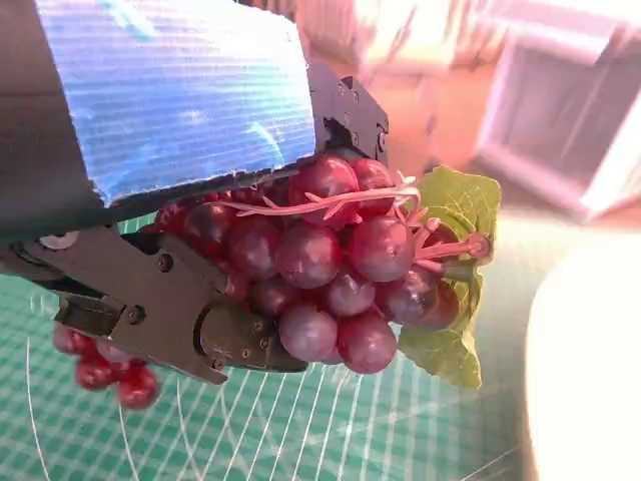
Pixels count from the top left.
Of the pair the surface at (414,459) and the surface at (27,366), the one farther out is the surface at (27,366).
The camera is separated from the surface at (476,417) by 19 cm.
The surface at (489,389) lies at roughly 20 cm from the camera.
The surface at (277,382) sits 20 cm from the camera.
